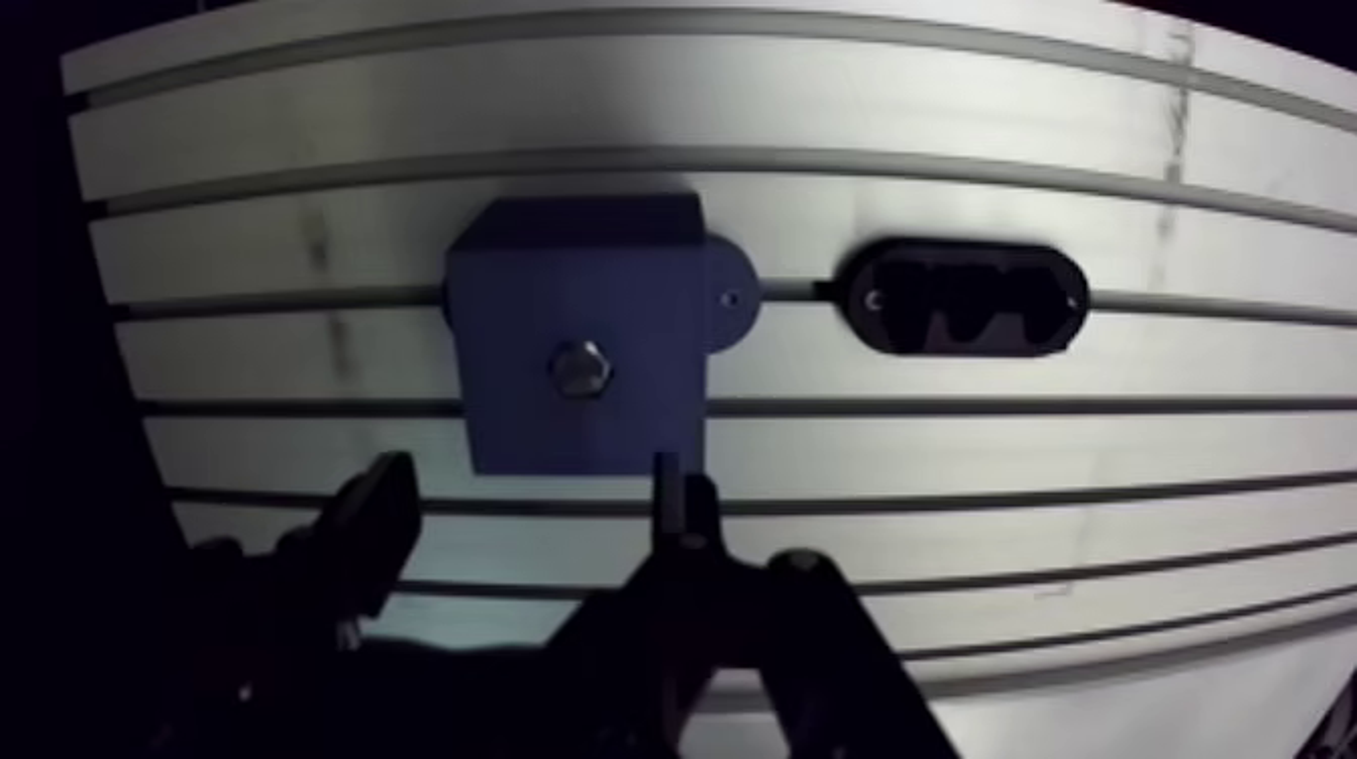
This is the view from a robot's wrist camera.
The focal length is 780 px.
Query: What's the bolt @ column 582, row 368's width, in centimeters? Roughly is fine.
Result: 2 centimeters
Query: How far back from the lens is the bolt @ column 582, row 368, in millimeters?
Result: I'd estimate 225 millimeters.
